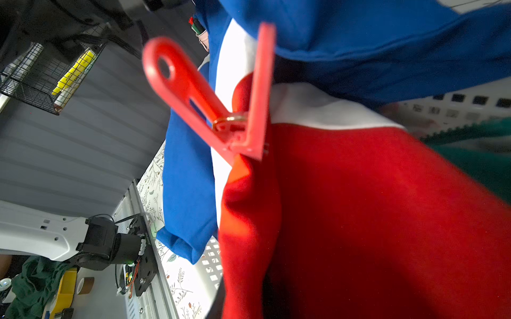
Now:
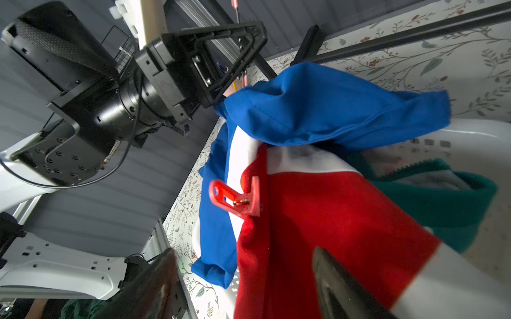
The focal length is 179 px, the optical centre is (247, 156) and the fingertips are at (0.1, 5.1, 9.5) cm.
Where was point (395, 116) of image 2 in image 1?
[478, 32]
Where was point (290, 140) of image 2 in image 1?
[305, 51]
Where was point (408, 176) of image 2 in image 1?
[451, 143]
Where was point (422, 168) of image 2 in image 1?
[471, 133]
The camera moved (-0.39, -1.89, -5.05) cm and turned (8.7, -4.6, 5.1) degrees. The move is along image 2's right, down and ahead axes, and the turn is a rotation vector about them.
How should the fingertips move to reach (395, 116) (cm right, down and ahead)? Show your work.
Same point in image 1: (478, 32)
Lens distortion: small
Corrected for the turn = (478, 32) rotated by (-8.7, 4.6, -5.1) degrees = (482, 38)
Parallax in x = 482 - 395 = 87 px
Pixels from centre = 482 - 247 = 235 px
Depth = (focal length * move right - pixels from centre * move ahead) / parallax = (179 * (-0.39) - 235 * (-5.05)) / 87 = (-69.81 - (-1186.75)) / 87 = 1116.94 / 87 = 12.8 cm
Right of the camera: about 10.6 cm
Down from the camera: about -2.7 cm
From the fingertips = (right, down, depth) - fingertips = (10.6, -2.7, 12.8) - (0.1, 5.1, 9.5) = (10.5, -7.8, 3.3) cm
Between the fingers? no
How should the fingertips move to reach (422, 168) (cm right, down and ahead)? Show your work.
Same point in image 1: (471, 133)
Lens distortion: small
Corrected for the turn = (471, 133) rotated by (-8.7, 4.6, -5.1) degrees = (505, 137)
Parallax in x = 505 - 422 = 83 px
Pixels from centre = 505 - 247 = 258 px
Depth = (focal length * move right - pixels from centre * move ahead) / parallax = (179 * (-0.39) - 258 * (-5.05)) / 83 = (-69.81 - (-1302.9)) / 83 = 1233.09 / 83 = 14.9 cm
Right of the camera = (x - centre x) * depth / focal length = (422 - 247) * 14.9 / 179 = 14.6 cm
Down from the camera = (y - centre y) * depth / focal length = (168 - 156) * 14.9 / 179 = 1.0 cm
From the fingertips = (right, down, depth) - fingertips = (14.6, 1.0, 14.9) - (0.1, 5.1, 9.5) = (14.5, -4.1, 5.4) cm
Between the fingers? no
